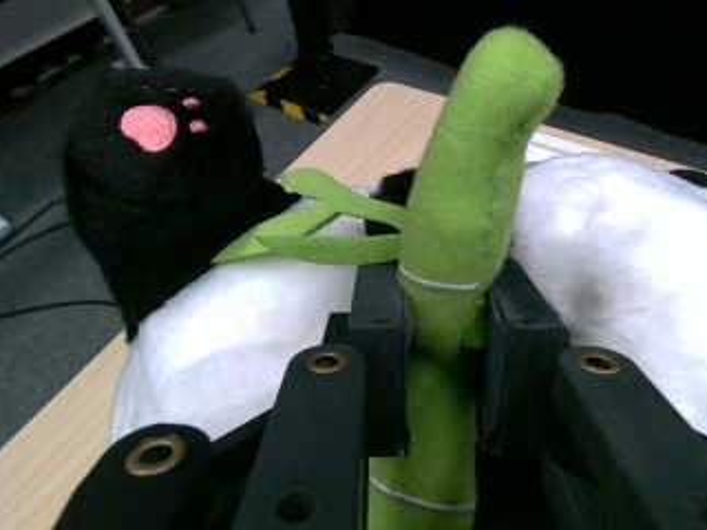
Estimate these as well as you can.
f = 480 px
1. Which of point x=652, y=464 or point x=297, y=71 is the shorter distance from the camera?
point x=652, y=464
2. Estimate the distance from the camera to point x=264, y=138. [m]
1.66
3. depth from camera for point x=96, y=36
[m]
2.18
4. Looking at this photo, is point x=297, y=120 or point x=98, y=294 farther from where the picture was taken?
point x=297, y=120
